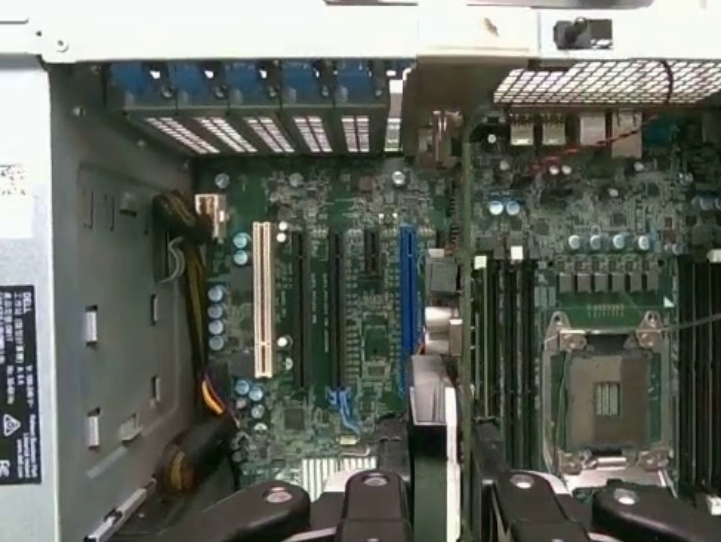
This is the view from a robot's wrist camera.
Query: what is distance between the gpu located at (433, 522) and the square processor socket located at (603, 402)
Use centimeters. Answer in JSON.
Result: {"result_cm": 23.9}
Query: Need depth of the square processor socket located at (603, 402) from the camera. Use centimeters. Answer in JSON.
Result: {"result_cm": 33.3}
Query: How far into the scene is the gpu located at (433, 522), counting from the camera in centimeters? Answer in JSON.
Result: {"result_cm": 13.1}
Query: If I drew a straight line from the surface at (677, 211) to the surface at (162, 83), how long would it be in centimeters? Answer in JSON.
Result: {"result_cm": 28.5}
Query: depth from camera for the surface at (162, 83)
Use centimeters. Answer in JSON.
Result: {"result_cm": 22.6}
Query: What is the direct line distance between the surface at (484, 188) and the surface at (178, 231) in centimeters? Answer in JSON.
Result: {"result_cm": 16.9}
